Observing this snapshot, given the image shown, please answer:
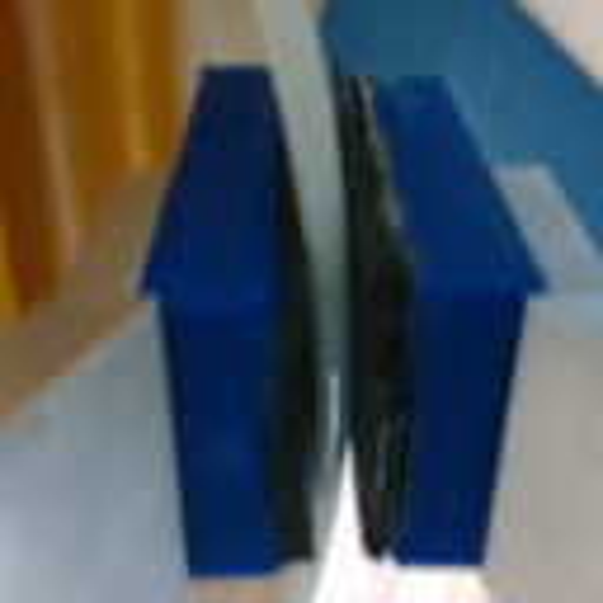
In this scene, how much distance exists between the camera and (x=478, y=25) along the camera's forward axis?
35.8 centimetres

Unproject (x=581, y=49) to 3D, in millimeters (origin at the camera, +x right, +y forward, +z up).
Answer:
(171, 358, 115)

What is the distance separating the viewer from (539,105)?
0.37m

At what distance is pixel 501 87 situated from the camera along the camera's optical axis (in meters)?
0.36

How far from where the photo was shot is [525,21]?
1.171 feet

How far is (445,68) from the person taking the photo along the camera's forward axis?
0.36 metres

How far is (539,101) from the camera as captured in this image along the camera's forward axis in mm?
366

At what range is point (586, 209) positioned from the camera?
37.9cm

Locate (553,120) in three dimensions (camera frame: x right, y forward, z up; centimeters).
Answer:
(15.7, 36.8, 8.4)

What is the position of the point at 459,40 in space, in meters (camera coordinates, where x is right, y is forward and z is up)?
(0.096, 0.360, 0.120)

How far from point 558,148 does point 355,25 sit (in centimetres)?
14.1

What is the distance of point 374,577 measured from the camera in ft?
1.42

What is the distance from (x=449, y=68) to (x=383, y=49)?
4.2 centimetres

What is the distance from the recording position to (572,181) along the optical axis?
37.6 cm
